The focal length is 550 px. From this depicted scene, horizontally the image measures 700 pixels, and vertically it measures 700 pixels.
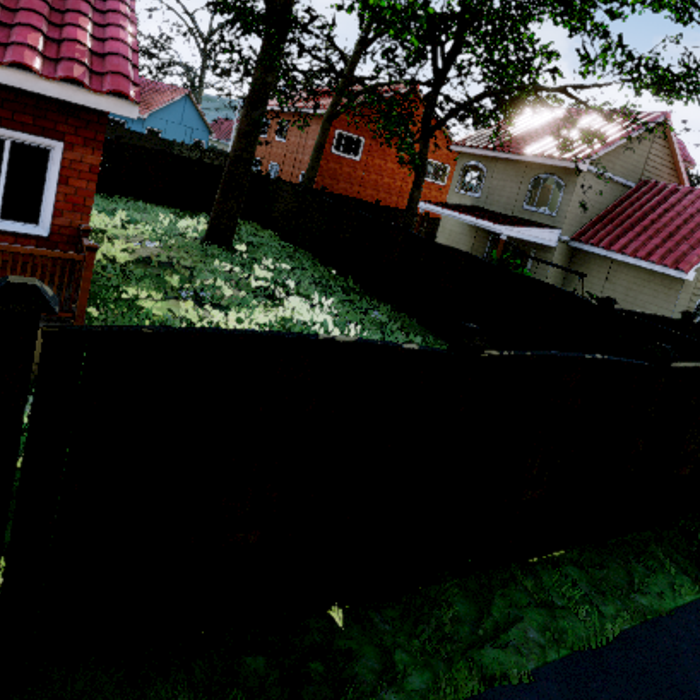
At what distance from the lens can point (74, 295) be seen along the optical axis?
7970 millimetres

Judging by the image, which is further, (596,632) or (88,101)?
(88,101)

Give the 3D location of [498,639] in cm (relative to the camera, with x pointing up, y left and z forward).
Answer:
(-254, -138, 517)

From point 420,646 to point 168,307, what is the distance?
28.4ft

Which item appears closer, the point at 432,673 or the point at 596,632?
the point at 432,673

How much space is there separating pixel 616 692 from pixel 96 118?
9354 millimetres

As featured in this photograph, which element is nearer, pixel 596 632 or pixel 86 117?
pixel 596 632

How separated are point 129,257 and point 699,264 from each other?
705 inches

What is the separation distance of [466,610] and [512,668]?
2.28ft

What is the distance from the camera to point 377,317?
49.1 ft

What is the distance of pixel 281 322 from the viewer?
12.5m

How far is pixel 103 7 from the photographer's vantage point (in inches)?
351

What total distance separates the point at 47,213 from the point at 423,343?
7.89m

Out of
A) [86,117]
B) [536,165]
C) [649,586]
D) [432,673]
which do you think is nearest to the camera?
[432,673]

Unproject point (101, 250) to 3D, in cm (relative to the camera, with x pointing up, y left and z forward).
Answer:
(261, 607, 1422)

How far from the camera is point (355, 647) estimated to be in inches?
188

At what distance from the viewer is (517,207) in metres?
23.3

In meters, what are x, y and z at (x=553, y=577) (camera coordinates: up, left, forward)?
(-2.42, -2.26, 6.11)

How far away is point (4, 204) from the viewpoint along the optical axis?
26.9 ft

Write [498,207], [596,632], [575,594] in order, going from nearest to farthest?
[596,632], [575,594], [498,207]

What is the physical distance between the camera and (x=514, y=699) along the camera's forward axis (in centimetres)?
463

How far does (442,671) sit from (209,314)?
8.63 metres

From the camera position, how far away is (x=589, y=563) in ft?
20.5
